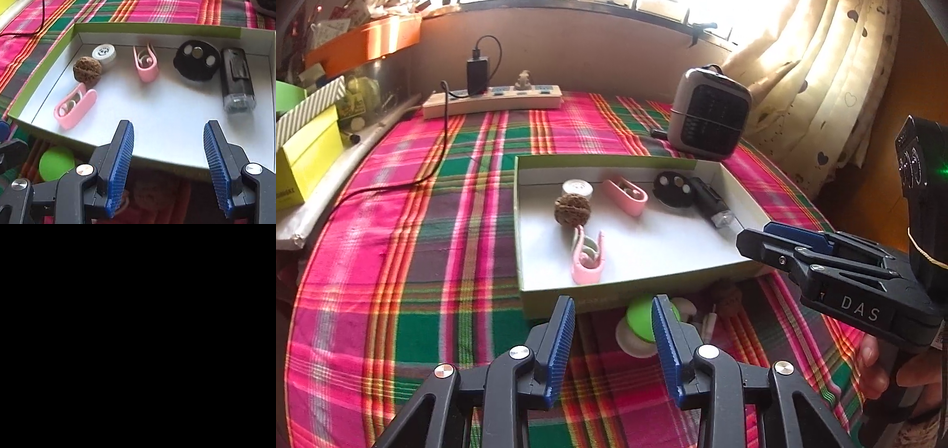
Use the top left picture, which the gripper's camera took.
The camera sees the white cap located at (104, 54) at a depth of 23.8 centimetres.
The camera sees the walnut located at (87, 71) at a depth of 22.3 centimetres.
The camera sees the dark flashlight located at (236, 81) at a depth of 17.7 centimetres.
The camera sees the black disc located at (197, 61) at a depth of 20.6 centimetres.
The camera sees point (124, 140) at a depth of 10.7 centimetres.
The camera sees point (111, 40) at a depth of 26.7 centimetres.
